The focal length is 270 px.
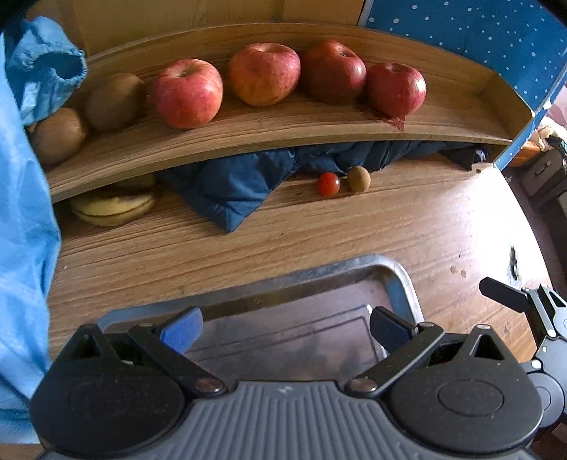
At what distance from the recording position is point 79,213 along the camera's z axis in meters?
0.21

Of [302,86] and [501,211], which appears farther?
[501,211]

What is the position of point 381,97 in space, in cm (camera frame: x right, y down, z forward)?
(9.7, -14.7, 22.1)

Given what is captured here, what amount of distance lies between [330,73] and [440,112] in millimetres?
179

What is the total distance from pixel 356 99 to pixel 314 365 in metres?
0.27

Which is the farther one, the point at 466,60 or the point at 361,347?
the point at 466,60

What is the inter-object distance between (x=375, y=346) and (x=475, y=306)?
0.14 metres

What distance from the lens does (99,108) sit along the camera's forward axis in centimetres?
16.6

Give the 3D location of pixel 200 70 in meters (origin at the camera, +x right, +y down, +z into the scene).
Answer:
(-0.067, -0.136, 0.166)

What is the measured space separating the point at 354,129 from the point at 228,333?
0.22 meters

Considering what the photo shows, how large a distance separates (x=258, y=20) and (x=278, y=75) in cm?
8.6

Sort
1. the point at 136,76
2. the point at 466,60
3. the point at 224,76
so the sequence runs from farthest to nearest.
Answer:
1. the point at 466,60
2. the point at 224,76
3. the point at 136,76

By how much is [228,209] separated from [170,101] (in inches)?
4.45

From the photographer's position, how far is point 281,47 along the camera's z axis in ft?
0.62

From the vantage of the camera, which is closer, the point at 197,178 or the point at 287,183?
the point at 197,178

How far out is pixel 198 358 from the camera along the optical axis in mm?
195

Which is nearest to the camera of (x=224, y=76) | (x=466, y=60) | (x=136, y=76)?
(x=136, y=76)

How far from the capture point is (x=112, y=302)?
7.99 inches

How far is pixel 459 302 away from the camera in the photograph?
0.24 meters

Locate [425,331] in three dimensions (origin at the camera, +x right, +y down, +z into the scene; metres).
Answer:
(0.054, 0.034, 0.086)

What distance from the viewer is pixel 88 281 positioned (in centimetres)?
20.5

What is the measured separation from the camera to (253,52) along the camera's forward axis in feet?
0.58

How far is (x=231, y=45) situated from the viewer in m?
0.20
